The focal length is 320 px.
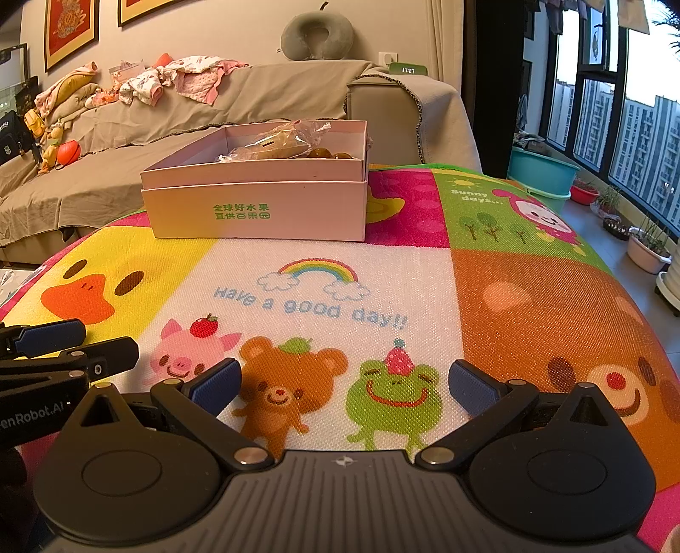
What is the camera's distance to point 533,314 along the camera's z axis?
0.581 ft

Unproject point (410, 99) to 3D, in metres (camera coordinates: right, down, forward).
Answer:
(0.137, -0.395, 0.569)

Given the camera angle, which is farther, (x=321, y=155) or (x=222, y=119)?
(x=222, y=119)

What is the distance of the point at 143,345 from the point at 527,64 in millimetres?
3920

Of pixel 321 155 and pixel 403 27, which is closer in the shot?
pixel 321 155

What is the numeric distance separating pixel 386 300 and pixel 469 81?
0.961 metres

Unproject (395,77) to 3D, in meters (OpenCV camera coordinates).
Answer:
(0.108, -0.459, 0.574)

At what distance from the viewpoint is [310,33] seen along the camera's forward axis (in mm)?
1054

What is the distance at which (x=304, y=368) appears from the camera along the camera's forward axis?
156 mm

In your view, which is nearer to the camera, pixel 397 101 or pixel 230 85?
pixel 397 101

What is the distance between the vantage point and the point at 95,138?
1206mm

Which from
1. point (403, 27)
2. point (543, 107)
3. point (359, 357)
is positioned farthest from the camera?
point (543, 107)

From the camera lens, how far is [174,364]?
153mm

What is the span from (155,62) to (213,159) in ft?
5.229

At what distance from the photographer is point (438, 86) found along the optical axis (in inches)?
21.96

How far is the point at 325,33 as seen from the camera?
1.054m

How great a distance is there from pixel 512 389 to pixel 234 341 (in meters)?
0.142

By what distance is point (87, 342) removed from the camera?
16.0 cm

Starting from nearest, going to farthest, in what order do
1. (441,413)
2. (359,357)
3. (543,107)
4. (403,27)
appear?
(441,413) → (359,357) → (403,27) → (543,107)

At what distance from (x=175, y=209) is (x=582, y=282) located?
13.42 inches

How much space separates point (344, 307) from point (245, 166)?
130mm

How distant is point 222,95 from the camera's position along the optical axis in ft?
3.638

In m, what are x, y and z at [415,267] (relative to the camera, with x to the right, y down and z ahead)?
(0.050, -0.015, 0.222)
